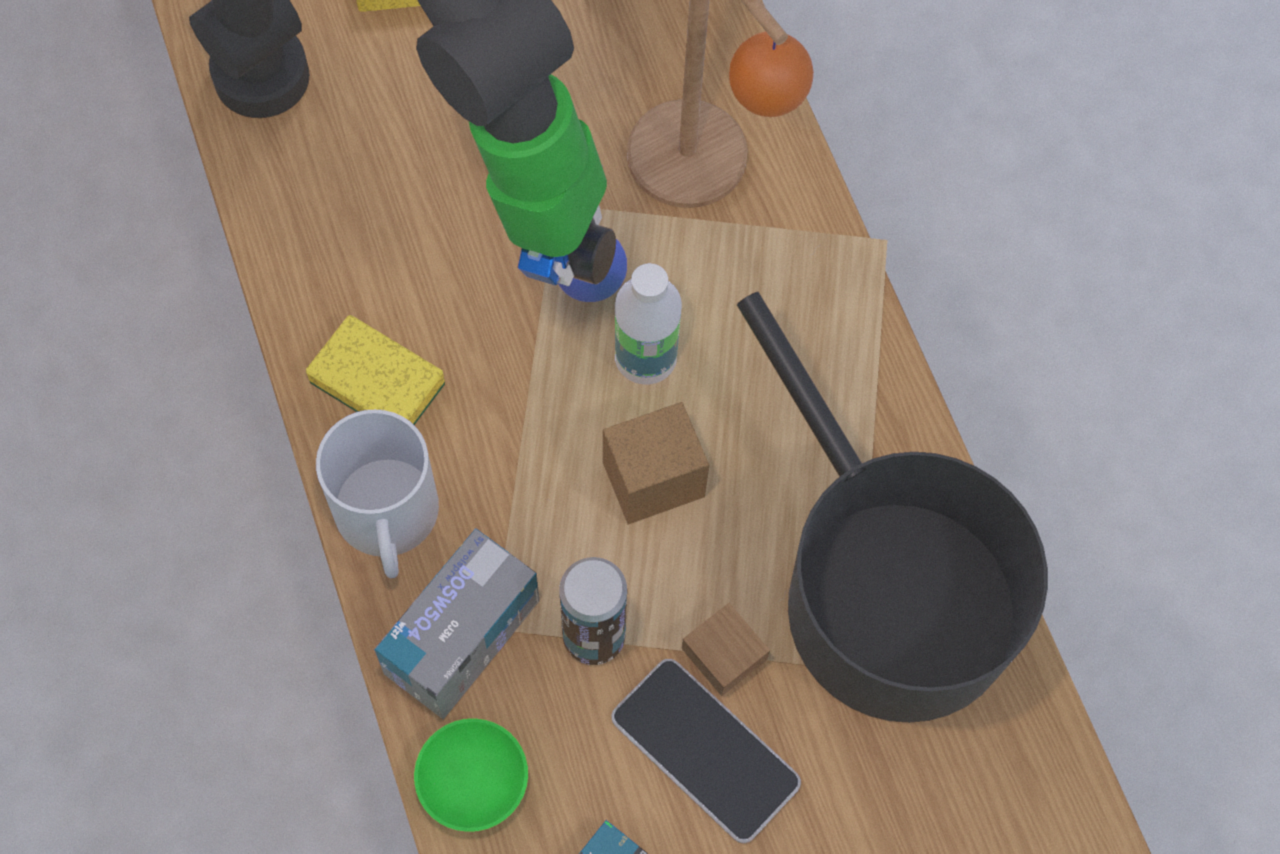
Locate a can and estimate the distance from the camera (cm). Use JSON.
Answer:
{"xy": [593, 610], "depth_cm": 147.1}

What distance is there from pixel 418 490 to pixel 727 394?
308mm

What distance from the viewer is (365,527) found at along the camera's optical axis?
1.560 metres

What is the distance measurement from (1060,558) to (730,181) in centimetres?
84.8

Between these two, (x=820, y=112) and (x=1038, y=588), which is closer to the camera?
(x=1038, y=588)

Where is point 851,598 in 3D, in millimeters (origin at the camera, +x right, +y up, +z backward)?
(180, -146, -1614)

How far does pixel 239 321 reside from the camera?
2.471m

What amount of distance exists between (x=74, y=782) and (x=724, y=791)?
101.7cm

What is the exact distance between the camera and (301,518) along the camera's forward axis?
2370 mm

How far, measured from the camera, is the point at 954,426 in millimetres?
1684

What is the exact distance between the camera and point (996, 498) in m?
1.556

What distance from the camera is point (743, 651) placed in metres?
1.567

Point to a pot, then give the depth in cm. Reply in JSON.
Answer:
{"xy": [904, 568], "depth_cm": 162.5}

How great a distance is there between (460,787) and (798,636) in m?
0.303

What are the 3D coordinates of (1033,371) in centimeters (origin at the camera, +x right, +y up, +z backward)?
(51.1, 7.2, -246.5)

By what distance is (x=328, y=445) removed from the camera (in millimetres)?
1561

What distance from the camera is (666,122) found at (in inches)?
70.12

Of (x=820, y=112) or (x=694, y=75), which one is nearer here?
(x=694, y=75)

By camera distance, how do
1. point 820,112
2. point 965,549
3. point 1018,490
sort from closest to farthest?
1. point 965,549
2. point 1018,490
3. point 820,112
